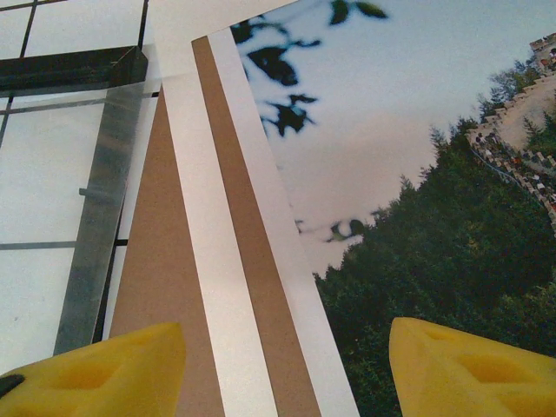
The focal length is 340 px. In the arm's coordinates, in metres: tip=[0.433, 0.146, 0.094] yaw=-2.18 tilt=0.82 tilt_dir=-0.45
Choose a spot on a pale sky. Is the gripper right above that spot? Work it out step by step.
Pale sky: at (402, 74)
Going straight down, the gripper lands at: (312, 337)
Offset right in the picture ≈ 0.060 m
Offset up in the picture ≈ 0.142 m
Picture right, in the arm's axes = (cos(yaw), sin(yaw)) = (cos(-2.18), sin(-2.18)) = (-0.572, -0.820)
Picture up, in the arm's axes = (-sin(yaw), cos(yaw)) = (0.820, -0.572)
Move = offset right × picture right + offset up × picture up = 0.060 × (-0.572, -0.820) + 0.142 × (0.820, -0.572) = (0.082, -0.130) m
Goal = tip + move = (0.433, 0.146) + (0.082, -0.130) = (0.515, 0.016) m
Distance to move = √(0.082² + (-0.130)²) = 0.154 m
Lined up (within 0.02 m)? 0.154 ≥ 0.02, so no
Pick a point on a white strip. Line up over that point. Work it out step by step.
White strip: at (327, 373)
Going straight down, the gripper lands at: (312, 337)
Offset right in the picture ≈ 0.006 m
Offset up in the picture ≈ -0.016 m
Picture right, in the arm's axes = (cos(yaw), sin(yaw)) = (cos(-2.18), sin(-2.18)) = (-0.572, -0.820)
Picture up, in the arm's axes = (-sin(yaw), cos(yaw)) = (0.820, -0.572)
Move = offset right × picture right + offset up × picture up = 0.006 × (-0.572, -0.820) + (-0.016) × (0.820, -0.572) = (-0.017, 0.004) m
Goal = tip + move = (0.433, 0.146) + (-0.017, 0.004) = (0.416, 0.150) m
Distance to move = √((-0.017)² + 0.004²) = 0.017 m
Already lined up (within 0.02 m)? 0.017 < 0.02, so yes
